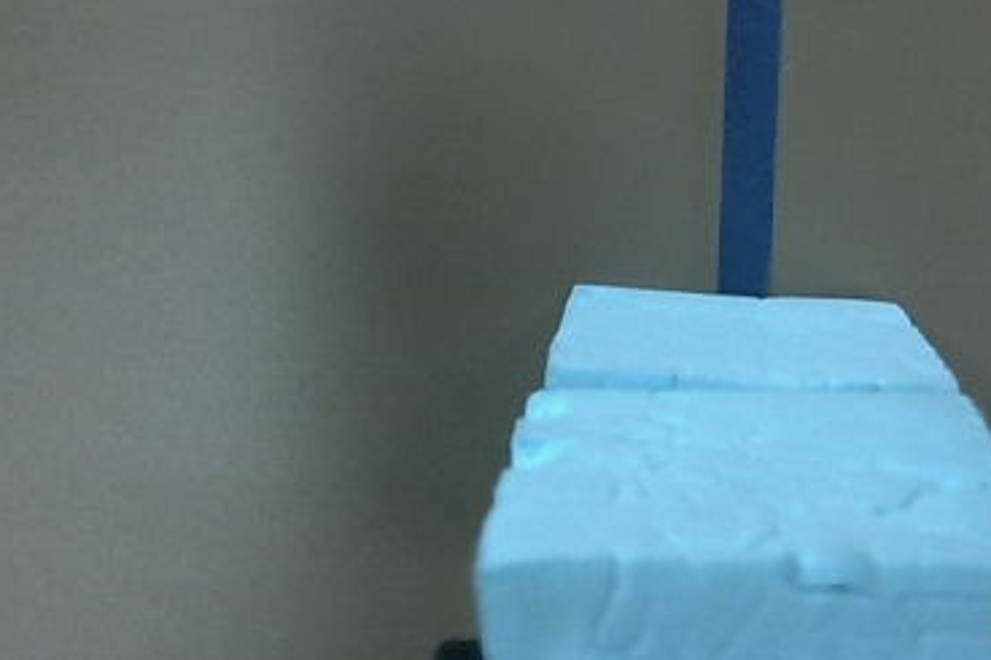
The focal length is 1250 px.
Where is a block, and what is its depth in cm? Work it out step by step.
Location: (623, 338)
Edges: (559, 336), (925, 341)
Span in the image = sqrt((925 - 559)^2 + (341 - 336)^2) = 366 px
Physical span: about 6.2 cm
Depth = focal length * physical span / span in the image = 1250 * 6.2 / 366 = 21.2 cm
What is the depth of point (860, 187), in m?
0.23
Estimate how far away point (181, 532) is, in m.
0.24
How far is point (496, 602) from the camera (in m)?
0.13
